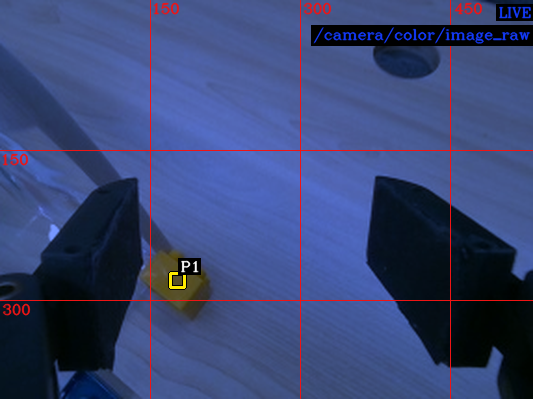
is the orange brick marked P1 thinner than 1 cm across No.
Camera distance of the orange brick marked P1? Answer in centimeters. 21.6
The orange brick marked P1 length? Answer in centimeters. 3.8
